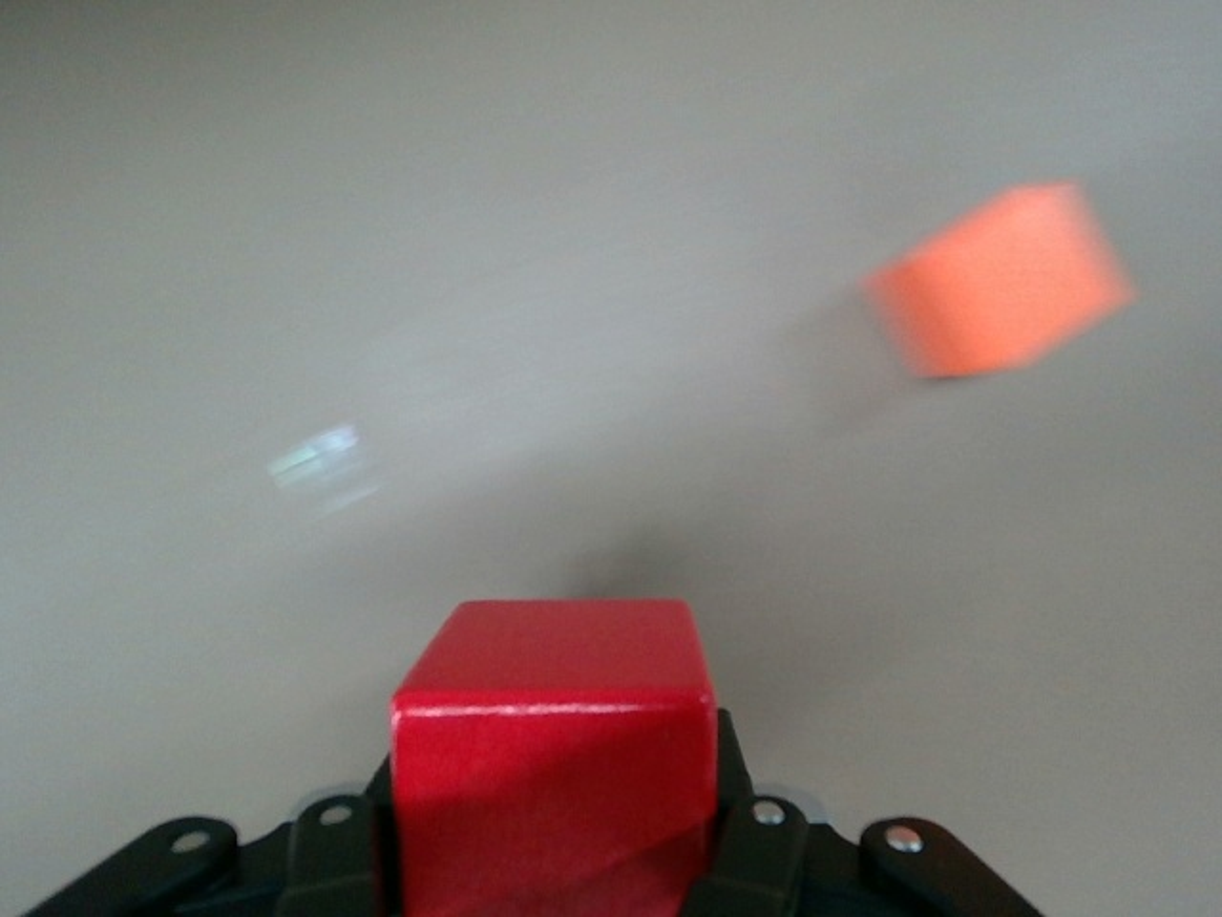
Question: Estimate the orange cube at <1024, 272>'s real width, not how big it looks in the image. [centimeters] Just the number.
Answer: 5.4

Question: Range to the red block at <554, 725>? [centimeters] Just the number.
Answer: 11.5

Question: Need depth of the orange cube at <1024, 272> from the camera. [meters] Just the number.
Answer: 0.258

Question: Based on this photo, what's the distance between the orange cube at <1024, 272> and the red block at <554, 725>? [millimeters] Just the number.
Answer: 236

